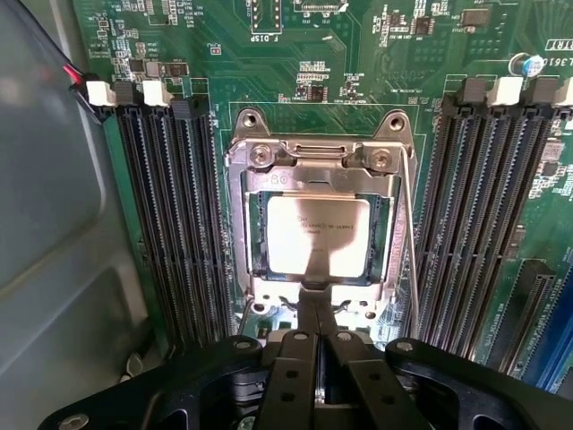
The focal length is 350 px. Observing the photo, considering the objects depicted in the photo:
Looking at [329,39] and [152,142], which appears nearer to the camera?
[329,39]

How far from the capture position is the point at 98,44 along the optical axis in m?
0.133

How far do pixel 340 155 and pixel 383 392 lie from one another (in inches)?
3.36

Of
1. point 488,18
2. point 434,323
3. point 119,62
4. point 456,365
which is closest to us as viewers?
point 456,365

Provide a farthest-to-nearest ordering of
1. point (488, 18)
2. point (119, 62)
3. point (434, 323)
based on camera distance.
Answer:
1. point (434, 323)
2. point (119, 62)
3. point (488, 18)

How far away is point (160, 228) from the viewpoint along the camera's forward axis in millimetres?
166

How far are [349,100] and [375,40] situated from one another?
0.071 feet

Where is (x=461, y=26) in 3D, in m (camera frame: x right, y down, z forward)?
(0.059, -0.065, 0.117)

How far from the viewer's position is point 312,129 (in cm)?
13.9

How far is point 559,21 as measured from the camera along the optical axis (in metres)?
0.113

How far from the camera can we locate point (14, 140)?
0.360ft

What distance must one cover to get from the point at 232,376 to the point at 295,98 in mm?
98

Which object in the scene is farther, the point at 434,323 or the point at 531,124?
the point at 434,323

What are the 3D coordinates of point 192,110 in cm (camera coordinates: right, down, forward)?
(-3.3, -3.8, 12.3)

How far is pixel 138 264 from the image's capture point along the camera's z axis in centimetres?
18.0

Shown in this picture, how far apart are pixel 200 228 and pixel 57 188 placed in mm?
59

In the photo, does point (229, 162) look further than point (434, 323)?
No

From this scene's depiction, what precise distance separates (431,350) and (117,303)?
0.146m

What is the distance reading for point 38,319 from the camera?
0.123 m

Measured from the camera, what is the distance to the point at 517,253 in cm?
15.3

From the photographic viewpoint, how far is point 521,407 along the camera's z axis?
0.075 m

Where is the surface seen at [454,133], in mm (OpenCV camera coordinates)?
(62, -32, 130)

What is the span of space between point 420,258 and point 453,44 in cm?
8.6
